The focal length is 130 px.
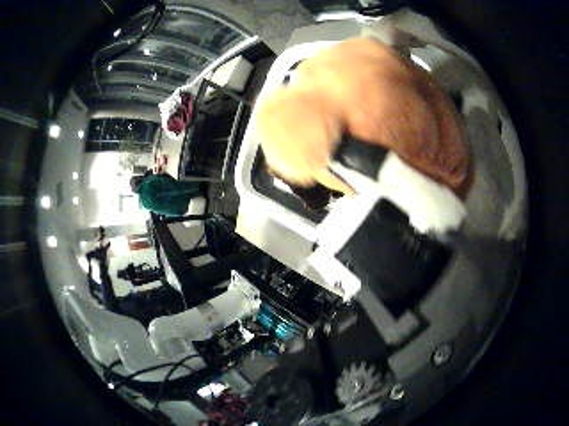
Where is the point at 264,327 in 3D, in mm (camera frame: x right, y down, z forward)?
(-65, 420, 377)

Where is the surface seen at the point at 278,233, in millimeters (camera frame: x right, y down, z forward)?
(-12, 69, 388)

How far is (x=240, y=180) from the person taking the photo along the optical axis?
0.278 metres

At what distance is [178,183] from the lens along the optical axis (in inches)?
59.78

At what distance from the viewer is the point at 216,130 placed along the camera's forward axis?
1.655 meters

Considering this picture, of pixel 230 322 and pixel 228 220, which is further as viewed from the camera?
pixel 228 220

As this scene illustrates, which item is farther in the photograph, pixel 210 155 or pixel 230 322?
pixel 210 155

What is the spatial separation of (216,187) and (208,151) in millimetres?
588

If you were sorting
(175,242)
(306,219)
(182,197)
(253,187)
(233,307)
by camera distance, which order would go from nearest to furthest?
(306,219) → (253,187) → (233,307) → (175,242) → (182,197)

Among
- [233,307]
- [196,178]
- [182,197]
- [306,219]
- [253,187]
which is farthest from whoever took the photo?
[182,197]

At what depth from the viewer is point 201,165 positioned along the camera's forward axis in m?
1.887

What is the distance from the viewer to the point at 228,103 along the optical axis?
1.505 metres

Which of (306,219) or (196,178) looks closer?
(306,219)

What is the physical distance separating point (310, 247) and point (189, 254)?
51.97 inches

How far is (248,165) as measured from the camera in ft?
0.921

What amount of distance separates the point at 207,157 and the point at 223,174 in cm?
79.2

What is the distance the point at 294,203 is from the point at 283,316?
334 millimetres

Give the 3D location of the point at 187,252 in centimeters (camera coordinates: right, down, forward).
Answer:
(-93.4, 42.5, 111.8)

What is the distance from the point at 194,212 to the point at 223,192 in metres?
0.573

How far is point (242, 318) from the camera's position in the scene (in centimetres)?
37.0

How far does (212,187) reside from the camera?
1793mm

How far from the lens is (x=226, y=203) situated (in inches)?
63.16

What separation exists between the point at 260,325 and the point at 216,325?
7.56 inches
